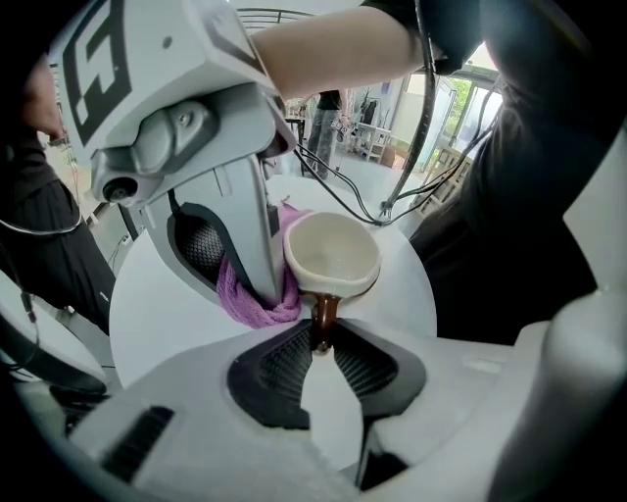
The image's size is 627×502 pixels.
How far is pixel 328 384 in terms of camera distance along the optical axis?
0.14 m
